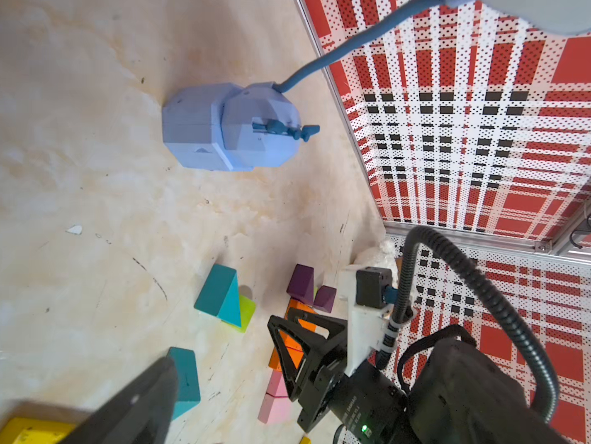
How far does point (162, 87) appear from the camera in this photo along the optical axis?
0.692 feet

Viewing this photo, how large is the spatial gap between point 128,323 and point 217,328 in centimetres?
9.4

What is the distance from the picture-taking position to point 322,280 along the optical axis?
50.7cm

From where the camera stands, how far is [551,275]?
2.371 feet

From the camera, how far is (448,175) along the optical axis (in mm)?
635

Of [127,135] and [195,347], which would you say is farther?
[195,347]

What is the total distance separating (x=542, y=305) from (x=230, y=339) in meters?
0.831

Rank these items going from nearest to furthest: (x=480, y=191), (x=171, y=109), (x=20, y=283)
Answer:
(x=20, y=283) → (x=171, y=109) → (x=480, y=191)

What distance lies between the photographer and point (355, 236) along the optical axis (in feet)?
2.106

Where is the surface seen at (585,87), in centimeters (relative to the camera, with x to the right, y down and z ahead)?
(39.5, -17.2, 35.1)

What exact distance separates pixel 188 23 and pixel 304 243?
0.291 metres

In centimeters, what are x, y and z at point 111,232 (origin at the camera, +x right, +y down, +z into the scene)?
(-12.2, 0.6, 19.6)

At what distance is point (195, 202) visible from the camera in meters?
0.250

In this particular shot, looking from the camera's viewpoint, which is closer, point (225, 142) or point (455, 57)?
point (225, 142)

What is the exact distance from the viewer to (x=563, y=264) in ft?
2.351

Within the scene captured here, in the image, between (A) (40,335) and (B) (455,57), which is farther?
(B) (455,57)

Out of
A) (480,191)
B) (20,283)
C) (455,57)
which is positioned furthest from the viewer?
(480,191)

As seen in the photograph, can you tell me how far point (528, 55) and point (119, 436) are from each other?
0.515 meters

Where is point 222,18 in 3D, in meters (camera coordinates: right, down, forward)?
(-0.064, -0.170, 0.249)

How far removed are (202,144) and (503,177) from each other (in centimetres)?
63.3

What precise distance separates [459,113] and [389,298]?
0.394 metres

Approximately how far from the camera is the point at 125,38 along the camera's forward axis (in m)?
0.186

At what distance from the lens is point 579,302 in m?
0.678
